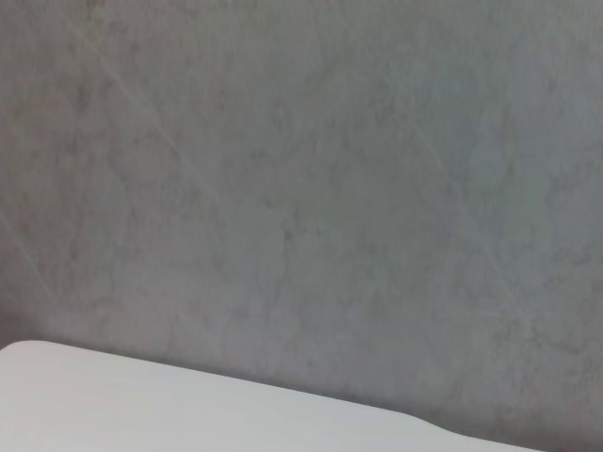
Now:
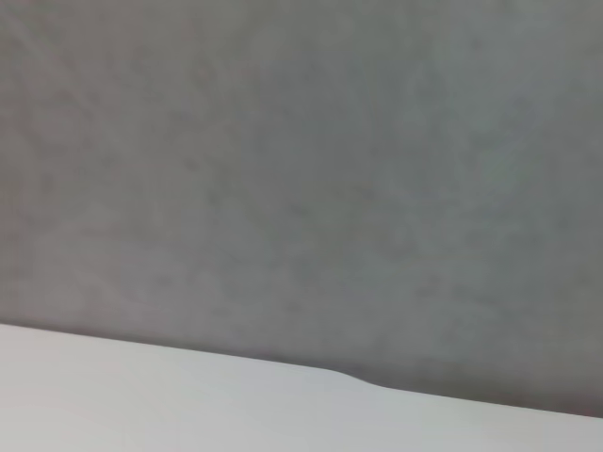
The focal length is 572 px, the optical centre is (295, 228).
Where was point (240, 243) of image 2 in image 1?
[316, 282]
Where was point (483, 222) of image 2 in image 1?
[567, 270]
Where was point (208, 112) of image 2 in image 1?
[291, 155]
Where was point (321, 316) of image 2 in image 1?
[395, 359]
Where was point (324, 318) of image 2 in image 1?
[398, 361]
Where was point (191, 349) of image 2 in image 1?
[265, 385]
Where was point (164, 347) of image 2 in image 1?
[239, 381]
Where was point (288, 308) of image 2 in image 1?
[362, 349]
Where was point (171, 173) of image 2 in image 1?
[253, 212]
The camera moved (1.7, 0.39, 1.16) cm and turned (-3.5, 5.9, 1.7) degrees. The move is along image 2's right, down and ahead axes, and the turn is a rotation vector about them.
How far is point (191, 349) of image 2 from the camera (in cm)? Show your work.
Same point in image 1: (265, 385)
Lens distortion: small
Without the rotation = (265, 385) rotated by (3.5, -5.9, -1.7) degrees = (210, 351)
Parallax in x = 210 − 191 = 19 px
Pixels from centre = 210 − 295 = -85 px
Depth = (focal length × move right − pixels from centre × move ahead) ÷ parallax = (572 × 1.7 − (-85) × 1.16) ÷ 19 = (972.4 − (-98.6)) ÷ 19 = 1071 ÷ 19 = 56.4 cm
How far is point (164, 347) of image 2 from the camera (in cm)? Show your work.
Same point in image 1: (239, 381)
Lens distortion: small
Without the rotation = (239, 381) rotated by (3.5, -5.9, -1.7) degrees = (184, 349)
Parallax in x = 184 − 164 = 20 px
Pixels from centre = 184 − 295 = -111 px
Depth = (focal length × move right − pixels from centre × move ahead) ÷ parallax = (572 × 1.7 − (-111) × 1.16) ÷ 20 = (972.4 − (-128.76)) ÷ 20 = 1101.16 ÷ 20 = 55.1 cm
